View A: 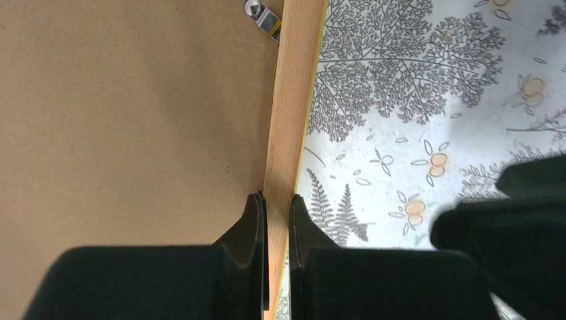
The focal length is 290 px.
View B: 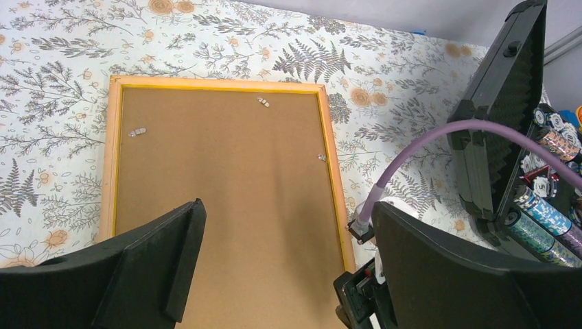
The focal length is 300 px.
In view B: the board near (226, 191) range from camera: 43 cm.
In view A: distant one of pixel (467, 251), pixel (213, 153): Pixel (213, 153).
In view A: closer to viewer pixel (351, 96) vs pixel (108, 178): Pixel (351, 96).
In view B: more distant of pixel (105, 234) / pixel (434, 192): Pixel (434, 192).
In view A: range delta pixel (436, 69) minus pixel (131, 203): -4 cm.
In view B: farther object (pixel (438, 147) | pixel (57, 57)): Pixel (438, 147).
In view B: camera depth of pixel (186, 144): 44 cm.
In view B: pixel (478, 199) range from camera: 45 cm.
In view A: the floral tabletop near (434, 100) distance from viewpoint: 16 cm.
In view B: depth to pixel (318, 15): 59 cm.
